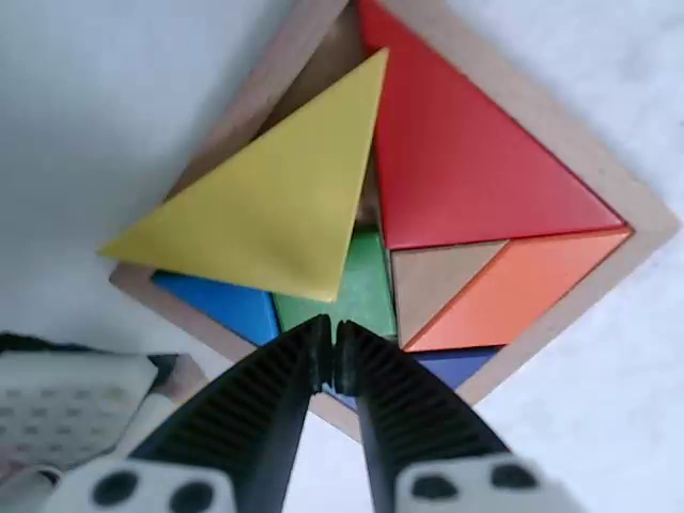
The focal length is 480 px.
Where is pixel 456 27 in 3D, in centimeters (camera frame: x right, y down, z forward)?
(2.5, -5.7, 12.0)

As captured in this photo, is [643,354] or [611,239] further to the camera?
[643,354]

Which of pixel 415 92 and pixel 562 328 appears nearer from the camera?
pixel 415 92

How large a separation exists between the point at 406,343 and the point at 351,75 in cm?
8.2

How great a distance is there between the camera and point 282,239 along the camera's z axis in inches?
5.31

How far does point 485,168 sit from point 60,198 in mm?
120

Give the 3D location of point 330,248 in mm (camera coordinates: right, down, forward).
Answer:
(-7, -2, 136)

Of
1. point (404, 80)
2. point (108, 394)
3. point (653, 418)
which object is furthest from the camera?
point (653, 418)

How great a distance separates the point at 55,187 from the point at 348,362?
97 millimetres

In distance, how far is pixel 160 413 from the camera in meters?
0.158

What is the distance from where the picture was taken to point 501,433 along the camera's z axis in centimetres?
18.4

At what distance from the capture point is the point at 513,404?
17.7 centimetres

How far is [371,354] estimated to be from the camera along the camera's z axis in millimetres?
111

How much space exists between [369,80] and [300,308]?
0.230 feet

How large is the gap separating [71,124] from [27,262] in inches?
1.84

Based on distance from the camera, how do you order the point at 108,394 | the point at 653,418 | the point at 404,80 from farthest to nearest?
the point at 653,418
the point at 108,394
the point at 404,80

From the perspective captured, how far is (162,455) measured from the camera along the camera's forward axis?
80 mm

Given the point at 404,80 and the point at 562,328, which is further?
the point at 562,328

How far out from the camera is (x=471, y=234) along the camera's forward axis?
13.9 cm

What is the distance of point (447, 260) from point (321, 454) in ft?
0.312

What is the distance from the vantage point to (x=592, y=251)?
0.142 m

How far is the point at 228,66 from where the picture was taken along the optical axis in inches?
4.90

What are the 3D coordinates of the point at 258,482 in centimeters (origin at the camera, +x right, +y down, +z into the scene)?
(-1.6, 3.8, 8.1)
